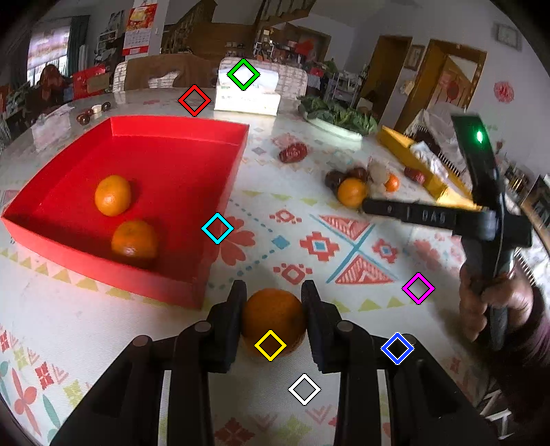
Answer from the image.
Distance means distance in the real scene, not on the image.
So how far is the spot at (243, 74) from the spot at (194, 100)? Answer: Around 0.156m, point to point.
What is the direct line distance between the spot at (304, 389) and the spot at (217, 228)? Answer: It comes to 0.124m.
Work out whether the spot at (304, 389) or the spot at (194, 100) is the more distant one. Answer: It would be the spot at (194, 100).
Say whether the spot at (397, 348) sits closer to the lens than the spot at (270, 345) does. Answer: Yes
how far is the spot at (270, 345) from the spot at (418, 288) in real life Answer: roughly 0.168m
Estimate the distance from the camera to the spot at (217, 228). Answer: Estimated at 0.151m.
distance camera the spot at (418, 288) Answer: The depth is 0.171m.
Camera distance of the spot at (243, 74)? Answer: Looks like 0.357m.
